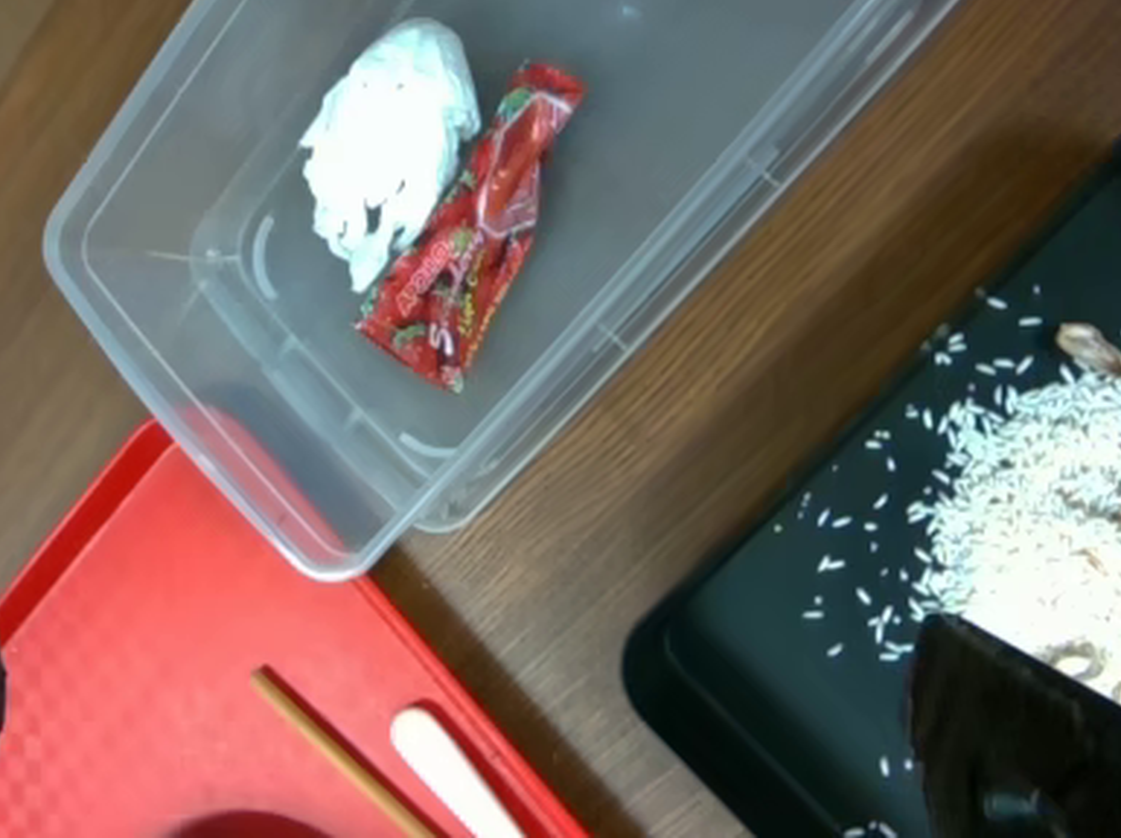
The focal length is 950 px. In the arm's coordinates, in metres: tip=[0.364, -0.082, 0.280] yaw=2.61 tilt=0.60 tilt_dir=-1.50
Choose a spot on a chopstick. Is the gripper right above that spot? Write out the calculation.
Chopstick: pixel (269, 688)
Spot straight below the gripper: (725, 443)
Gap right in the picture ~ -0.200 m
Gap up in the picture ~ -0.119 m
Picture right, in the arm's axes = (cos(yaw), sin(yaw)) = (cos(2.61), sin(2.61)) = (-0.862, 0.507)
Picture up, in the arm's axes = (-sin(yaw), cos(yaw)) = (-0.507, -0.862)
Move = gap right * picture right + gap up * picture up = -0.200 * (-0.862, 0.507) + (-0.119) * (-0.507, -0.862) = (0.233, 0.001) m
Target = tip + move = (0.364, -0.082) + (0.233, 0.001) = (0.597, -0.081) m
Distance to move = sqrt(0.233**2 + 0.001**2) = 0.233 m
Lined up (within 0.02 m)? 0.233 >= 0.02, so no
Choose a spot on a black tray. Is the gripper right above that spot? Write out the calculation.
Black tray: pixel (773, 717)
Spot straight below the gripper: (725, 443)
Gap right in the picture ~ 0.018 m
Gap up in the picture ~ -0.101 m
Picture right, in the arm's axes = (cos(yaw), sin(yaw)) = (cos(2.61), sin(2.61)) = (-0.862, 0.507)
Picture up, in the arm's axes = (-sin(yaw), cos(yaw)) = (-0.507, -0.862)
Move = gap right * picture right + gap up * picture up = 0.018 * (-0.862, 0.507) + (-0.101) * (-0.507, -0.862) = (0.036, 0.096) m
Target = tip + move = (0.364, -0.082) + (0.036, 0.096) = (0.400, 0.014) m
Distance to move = sqrt(0.036**2 + 0.096**2) = 0.103 m
Lined up (within 0.02 m)? 0.103 >= 0.02, so no
